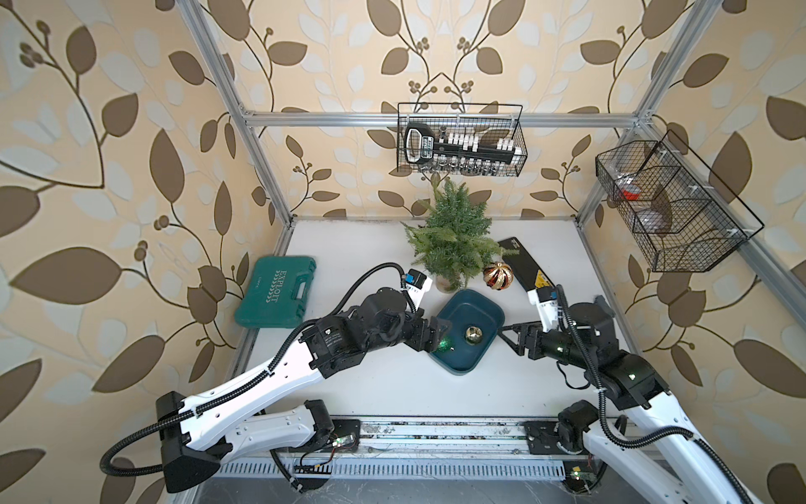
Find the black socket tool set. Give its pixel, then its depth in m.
(424, 144), 0.859 m
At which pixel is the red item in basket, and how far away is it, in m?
(627, 195), 0.833 m
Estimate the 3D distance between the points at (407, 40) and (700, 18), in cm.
69.7
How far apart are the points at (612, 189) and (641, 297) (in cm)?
37.9
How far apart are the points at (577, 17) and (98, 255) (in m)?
1.135
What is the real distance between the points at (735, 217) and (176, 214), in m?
1.225
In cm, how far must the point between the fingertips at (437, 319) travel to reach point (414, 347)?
10.8
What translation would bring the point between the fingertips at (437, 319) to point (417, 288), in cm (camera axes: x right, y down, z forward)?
-4.3, -7.9, -8.6
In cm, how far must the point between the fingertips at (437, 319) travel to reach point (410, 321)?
13.0
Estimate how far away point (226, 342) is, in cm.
89.9
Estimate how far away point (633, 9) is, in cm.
74.6
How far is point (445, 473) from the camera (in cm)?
71.2
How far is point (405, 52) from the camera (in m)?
0.814
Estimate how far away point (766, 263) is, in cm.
57.7
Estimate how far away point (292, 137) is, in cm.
101.2
